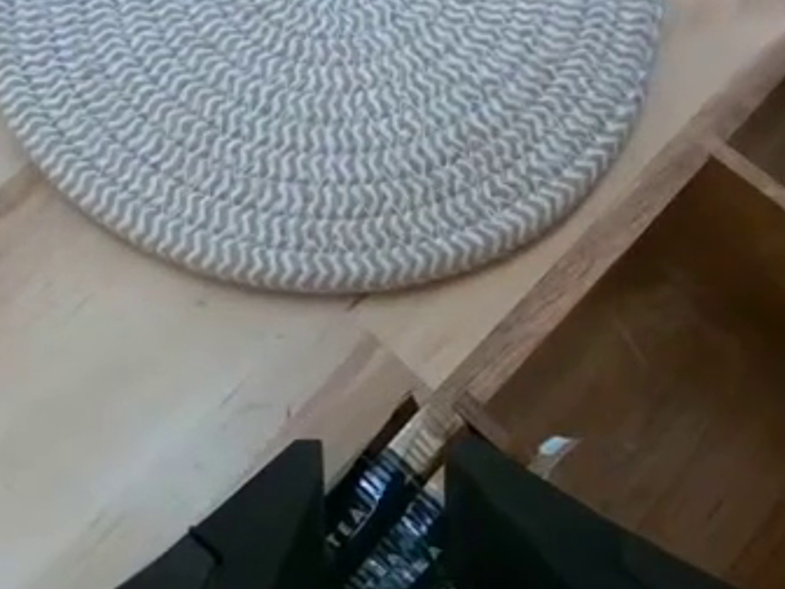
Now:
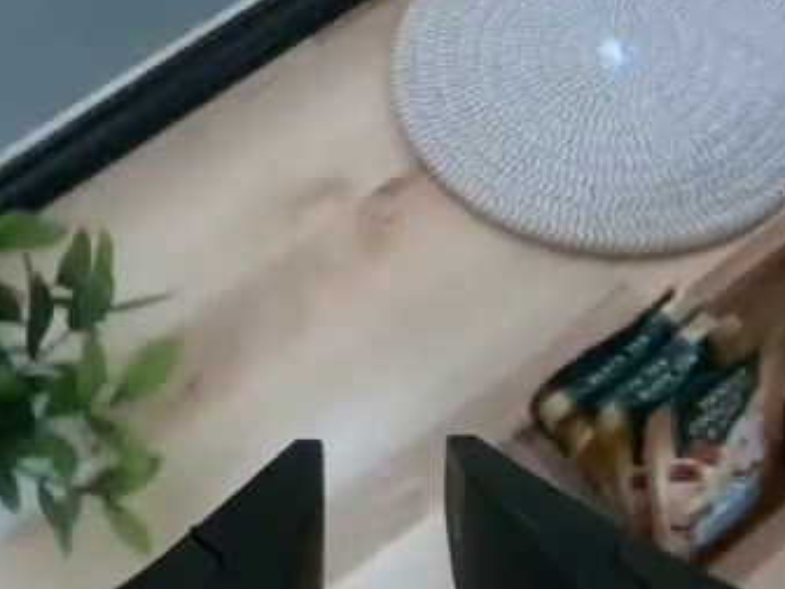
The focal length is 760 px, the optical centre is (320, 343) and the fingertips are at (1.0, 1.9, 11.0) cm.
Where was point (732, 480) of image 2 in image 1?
out of view
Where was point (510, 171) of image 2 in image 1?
[172, 168]
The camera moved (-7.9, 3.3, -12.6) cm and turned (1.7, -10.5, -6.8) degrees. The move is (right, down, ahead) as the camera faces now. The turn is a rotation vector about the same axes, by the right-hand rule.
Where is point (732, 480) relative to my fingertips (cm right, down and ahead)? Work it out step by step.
Match in image 1: out of view, so can't triangulate
Estimated depth ~ 22.9 cm
Right of the camera = (x - centre x) * depth / focal length = (732 - 320) * 22.9 / 760 = 12.4 cm
Down from the camera = (y - centre y) * depth / focal length = (480 - 343) * 22.9 / 760 = 4.1 cm
Offset = (right, down, depth) - fingertips = (12.4, 4.1, 22.9) - (1.0, 1.9, 11.0) = (11.4, 2.2, 11.9) cm
If I closed now, would that point be between the fingertips? no
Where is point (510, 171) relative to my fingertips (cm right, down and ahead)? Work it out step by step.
Match in image 1: (172, 168)
Lens distortion: small
With the camera's turn undone = (172, 168) rotated by (-1.7, 10.5, 6.8) degrees = (333, 186)
Parallax in x = 333 - 510 = -177 px
Pixels from centre = 333 - 320 = 13 px
Depth = (focal length * move right - pixels from centre * move ahead) / parallax = (760 * (-7.9) - 13 * (-12.6)) / (-177) = (-6004 - (-163.8)) / (-177) = -5840.2 / (-177) = 33.0 cm
Right of the camera = (x - centre x) * depth / focal length = (510 - 320) * 33.0 / 760 = 8.2 cm
Down from the camera = (y - centre y) * depth / focal length = (171 - 343) * 33.0 / 760 = -7.5 cm
Offset = (right, down, depth) - fingertips = (8.2, -7.5, 33.0) - (1.0, 1.9, 11.0) = (7.2, -9.4, 22.0) cm
If I closed now, would that point be between the fingertips? no
